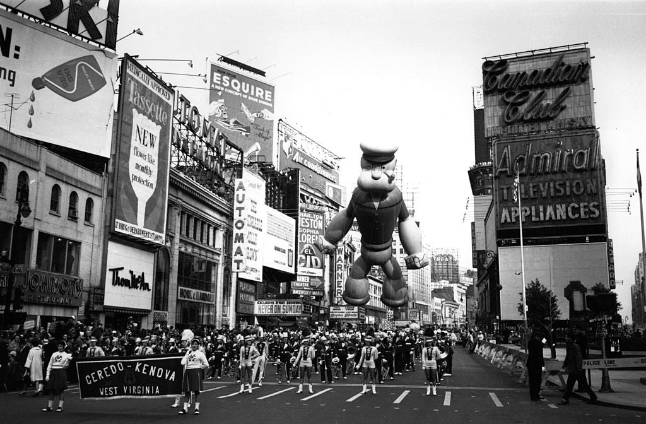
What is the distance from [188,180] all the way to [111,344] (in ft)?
85.4

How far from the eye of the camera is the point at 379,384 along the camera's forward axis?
71.4 feet

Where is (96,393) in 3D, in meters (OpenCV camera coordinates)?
(-5.32, 4.26, 14.52)

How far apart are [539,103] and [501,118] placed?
13.9ft

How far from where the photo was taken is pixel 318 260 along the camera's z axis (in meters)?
78.6

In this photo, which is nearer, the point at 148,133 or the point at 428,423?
the point at 428,423

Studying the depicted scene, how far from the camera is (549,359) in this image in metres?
20.5

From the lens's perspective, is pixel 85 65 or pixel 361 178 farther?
pixel 85 65

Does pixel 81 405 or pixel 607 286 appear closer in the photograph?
pixel 81 405

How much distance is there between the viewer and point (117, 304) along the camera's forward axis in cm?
3744

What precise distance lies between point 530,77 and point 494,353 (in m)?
41.6

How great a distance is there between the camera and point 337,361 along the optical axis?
2466 centimetres

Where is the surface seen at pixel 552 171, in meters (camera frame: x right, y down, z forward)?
(24.22, -4.30, 65.38)

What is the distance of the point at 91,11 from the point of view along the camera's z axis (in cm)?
3959

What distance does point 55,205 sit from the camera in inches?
1296

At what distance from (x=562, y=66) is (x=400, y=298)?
180ft

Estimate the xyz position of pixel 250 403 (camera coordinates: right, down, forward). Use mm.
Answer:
(-1851, 4865, 15727)

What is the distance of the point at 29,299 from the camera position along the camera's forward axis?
29.8 metres

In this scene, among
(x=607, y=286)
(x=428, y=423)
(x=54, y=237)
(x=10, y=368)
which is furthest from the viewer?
(x=607, y=286)

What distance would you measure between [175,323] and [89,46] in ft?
66.6

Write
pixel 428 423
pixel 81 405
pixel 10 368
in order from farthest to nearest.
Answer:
pixel 10 368, pixel 81 405, pixel 428 423

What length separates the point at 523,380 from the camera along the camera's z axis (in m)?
21.9

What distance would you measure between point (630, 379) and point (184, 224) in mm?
34600
